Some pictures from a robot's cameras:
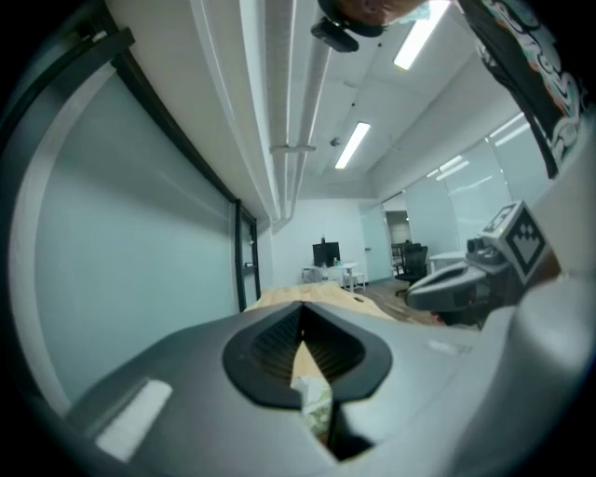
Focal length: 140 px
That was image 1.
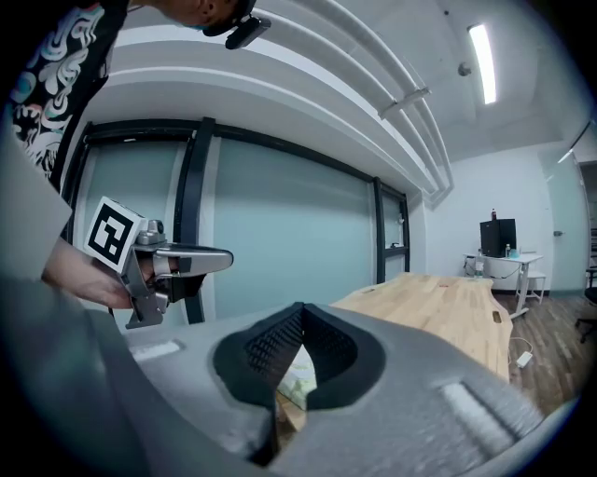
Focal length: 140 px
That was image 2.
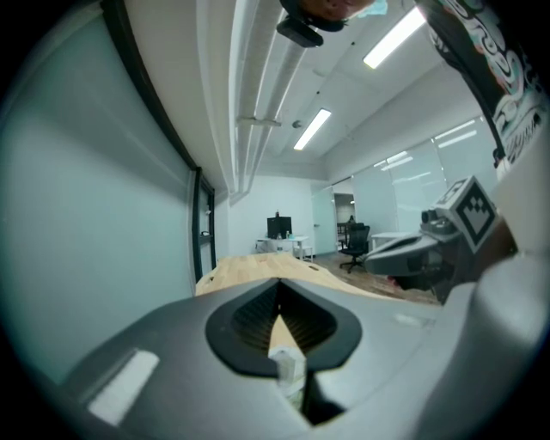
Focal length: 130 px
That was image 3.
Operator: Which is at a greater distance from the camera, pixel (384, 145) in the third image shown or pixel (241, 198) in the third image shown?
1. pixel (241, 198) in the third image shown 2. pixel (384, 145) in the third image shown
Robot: 1. pixel (241, 198) in the third image shown
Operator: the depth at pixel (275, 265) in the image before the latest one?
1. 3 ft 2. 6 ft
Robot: 1. 3 ft
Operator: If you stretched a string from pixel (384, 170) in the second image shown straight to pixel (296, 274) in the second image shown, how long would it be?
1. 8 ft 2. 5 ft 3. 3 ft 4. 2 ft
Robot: 2. 5 ft
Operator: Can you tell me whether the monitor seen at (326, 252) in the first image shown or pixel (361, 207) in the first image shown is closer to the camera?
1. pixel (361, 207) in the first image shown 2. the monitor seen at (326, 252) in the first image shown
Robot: 2. the monitor seen at (326, 252) in the first image shown
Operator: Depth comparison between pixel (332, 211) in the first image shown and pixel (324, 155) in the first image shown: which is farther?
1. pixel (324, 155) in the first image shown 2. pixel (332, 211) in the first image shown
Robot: 2. pixel (332, 211) in the first image shown
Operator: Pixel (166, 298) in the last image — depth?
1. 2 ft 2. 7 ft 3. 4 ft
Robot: 1. 2 ft
